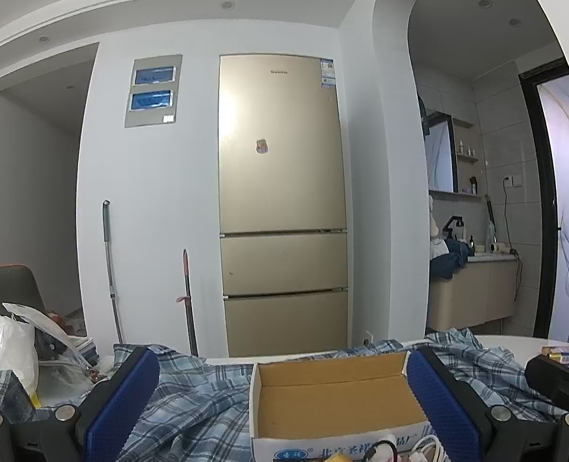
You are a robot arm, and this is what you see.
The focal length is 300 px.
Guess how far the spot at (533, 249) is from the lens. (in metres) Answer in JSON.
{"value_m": 1.53}
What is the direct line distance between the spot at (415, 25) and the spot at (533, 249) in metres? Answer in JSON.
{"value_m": 1.72}
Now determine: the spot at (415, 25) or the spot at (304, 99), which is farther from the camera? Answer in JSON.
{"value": "spot at (415, 25)"}
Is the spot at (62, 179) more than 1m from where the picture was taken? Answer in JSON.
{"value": true}
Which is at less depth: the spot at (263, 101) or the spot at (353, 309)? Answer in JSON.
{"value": "spot at (263, 101)"}
